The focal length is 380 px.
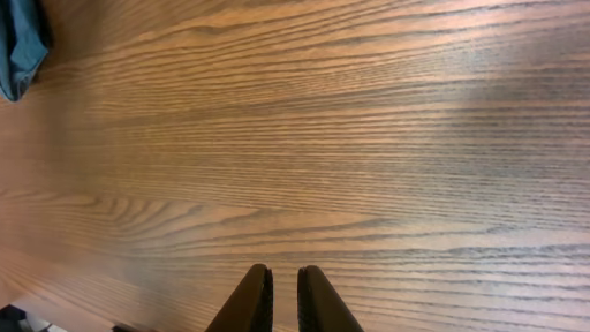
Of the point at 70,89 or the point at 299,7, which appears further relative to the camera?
the point at 70,89

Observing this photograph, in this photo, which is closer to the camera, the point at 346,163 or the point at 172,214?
the point at 346,163

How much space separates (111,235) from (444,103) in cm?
42.3

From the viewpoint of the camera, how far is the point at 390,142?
0.247 meters

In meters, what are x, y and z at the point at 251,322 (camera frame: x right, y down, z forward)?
(-0.008, 0.027, 0.066)

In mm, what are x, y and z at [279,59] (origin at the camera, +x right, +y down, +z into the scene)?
(-11, -77, 267)

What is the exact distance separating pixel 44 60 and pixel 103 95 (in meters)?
0.108

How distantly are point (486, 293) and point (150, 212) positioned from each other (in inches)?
12.86

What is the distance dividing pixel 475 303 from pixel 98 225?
0.434 metres

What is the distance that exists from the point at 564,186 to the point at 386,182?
98 mm

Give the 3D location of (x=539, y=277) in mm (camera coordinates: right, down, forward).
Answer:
(146, 66, 229)

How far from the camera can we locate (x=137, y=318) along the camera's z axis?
1.649 feet

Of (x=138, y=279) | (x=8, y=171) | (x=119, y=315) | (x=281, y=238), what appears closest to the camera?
(x=281, y=238)

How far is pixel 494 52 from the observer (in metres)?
0.201

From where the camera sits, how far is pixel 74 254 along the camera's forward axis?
1.772 feet

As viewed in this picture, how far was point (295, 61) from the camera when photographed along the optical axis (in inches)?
10.30

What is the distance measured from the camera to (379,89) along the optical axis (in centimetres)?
23.9

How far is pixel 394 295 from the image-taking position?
285 mm

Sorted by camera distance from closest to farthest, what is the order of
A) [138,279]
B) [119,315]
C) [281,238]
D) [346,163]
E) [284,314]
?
[346,163]
[281,238]
[284,314]
[138,279]
[119,315]

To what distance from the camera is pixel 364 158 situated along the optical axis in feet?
0.852

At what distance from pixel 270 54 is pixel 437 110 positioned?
0.122 metres

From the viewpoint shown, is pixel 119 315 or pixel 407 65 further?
pixel 119 315

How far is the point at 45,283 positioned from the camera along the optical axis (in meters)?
0.635
